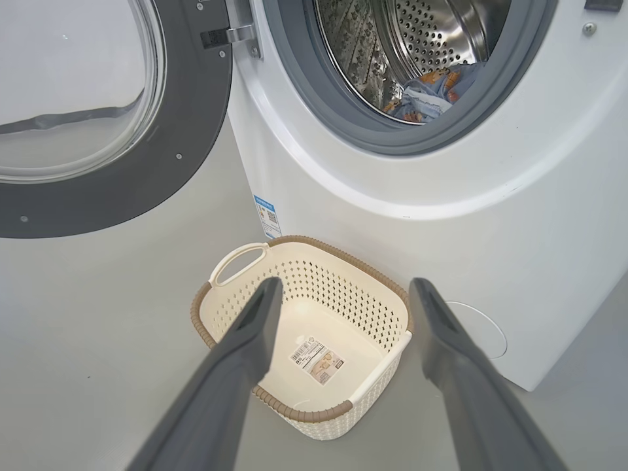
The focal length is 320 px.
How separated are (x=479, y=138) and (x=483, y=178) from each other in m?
0.04

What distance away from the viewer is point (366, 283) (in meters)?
0.47

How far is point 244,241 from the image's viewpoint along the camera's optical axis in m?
0.75

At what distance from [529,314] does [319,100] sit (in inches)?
13.88

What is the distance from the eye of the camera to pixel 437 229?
1.188 ft

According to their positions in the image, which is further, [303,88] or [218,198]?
[218,198]

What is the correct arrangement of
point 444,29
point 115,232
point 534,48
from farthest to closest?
1. point 115,232
2. point 444,29
3. point 534,48

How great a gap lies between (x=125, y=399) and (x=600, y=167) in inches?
25.28

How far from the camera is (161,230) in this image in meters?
0.82

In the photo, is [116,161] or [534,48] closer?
[534,48]

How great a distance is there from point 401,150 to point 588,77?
0.591ft

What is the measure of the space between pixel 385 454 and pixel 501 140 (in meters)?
0.39

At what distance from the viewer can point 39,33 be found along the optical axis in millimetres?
313

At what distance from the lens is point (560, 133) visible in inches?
9.30

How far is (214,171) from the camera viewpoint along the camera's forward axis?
102.2 cm

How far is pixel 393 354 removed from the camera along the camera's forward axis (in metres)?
0.34

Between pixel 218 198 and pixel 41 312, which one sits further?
pixel 218 198

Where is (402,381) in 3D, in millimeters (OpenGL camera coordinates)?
(129, -213, -459)

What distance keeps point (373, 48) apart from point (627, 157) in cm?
47.8

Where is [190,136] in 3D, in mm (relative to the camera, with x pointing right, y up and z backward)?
(-167, 134, -443)

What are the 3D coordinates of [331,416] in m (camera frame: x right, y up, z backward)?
(0.016, -0.172, -0.303)

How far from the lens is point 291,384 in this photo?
1.565 feet

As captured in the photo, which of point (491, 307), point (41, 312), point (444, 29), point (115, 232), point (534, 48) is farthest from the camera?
point (115, 232)
